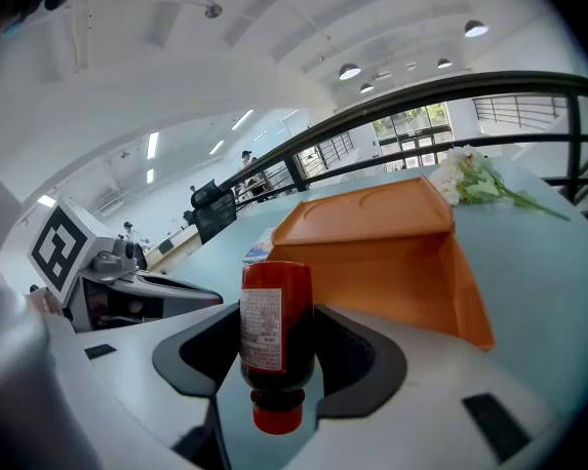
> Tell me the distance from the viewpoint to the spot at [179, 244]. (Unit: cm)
108.7 cm.
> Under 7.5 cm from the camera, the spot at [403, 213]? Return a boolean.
False
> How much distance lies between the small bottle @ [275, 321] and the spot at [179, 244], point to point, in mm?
1383 mm.
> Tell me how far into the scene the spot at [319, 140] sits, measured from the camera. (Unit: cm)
61.9 cm.
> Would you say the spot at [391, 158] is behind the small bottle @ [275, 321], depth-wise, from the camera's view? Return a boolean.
True
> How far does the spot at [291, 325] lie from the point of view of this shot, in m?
0.079 m.
